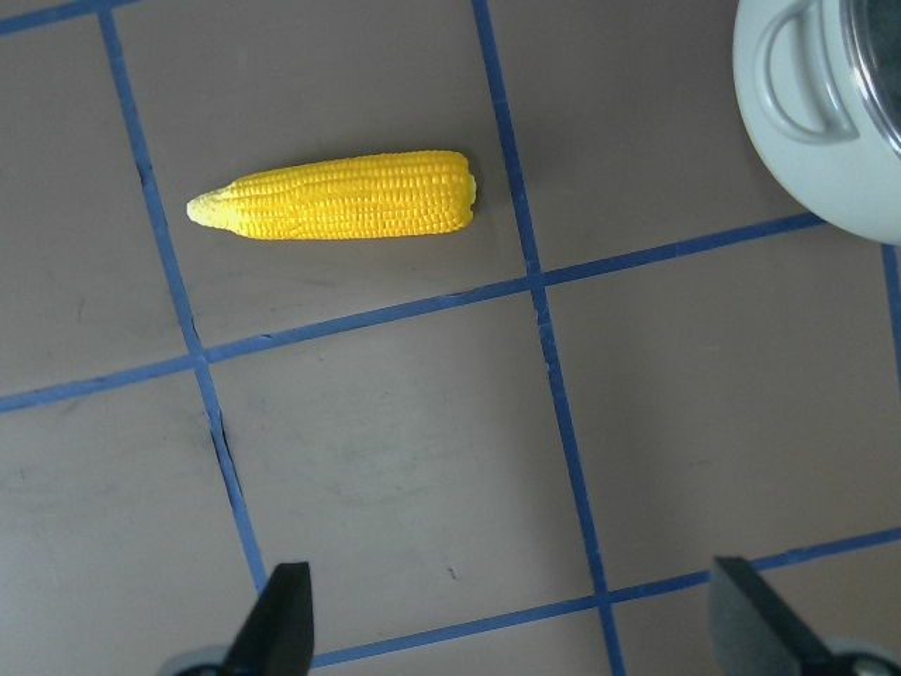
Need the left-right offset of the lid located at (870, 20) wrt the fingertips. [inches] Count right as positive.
+7.1
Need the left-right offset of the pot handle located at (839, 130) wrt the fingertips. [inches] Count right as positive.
+6.9
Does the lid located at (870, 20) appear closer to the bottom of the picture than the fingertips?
no
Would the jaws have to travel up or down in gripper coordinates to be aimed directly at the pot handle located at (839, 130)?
up
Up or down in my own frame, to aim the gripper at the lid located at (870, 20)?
up
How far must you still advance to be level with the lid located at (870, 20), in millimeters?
160
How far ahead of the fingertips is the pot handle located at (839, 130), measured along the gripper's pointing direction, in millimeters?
171
